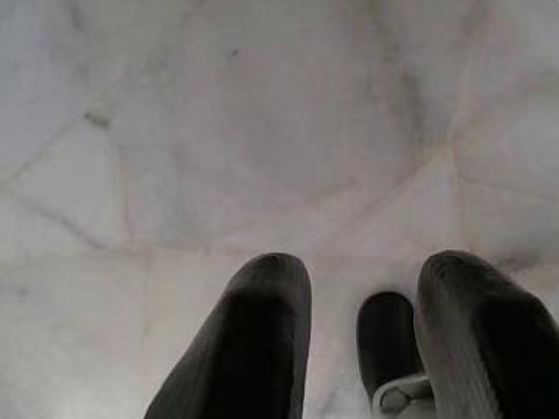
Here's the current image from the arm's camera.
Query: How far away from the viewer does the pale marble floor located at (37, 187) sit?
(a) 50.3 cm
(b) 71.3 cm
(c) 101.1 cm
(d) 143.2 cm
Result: b
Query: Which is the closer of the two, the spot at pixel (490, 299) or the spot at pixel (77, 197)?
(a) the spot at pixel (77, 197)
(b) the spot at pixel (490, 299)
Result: b
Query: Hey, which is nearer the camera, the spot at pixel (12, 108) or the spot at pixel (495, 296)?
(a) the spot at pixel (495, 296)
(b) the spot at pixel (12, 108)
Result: a
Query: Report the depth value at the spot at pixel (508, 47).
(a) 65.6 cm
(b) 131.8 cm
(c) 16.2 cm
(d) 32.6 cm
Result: a
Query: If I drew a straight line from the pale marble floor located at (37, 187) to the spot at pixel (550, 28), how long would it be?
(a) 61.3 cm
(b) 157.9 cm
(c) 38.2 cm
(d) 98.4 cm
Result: a
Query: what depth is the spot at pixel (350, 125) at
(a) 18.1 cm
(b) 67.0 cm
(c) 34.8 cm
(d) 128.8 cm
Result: b
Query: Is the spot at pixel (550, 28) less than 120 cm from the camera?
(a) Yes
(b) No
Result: a
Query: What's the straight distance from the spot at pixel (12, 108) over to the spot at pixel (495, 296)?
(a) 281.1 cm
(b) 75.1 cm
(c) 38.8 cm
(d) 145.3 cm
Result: b
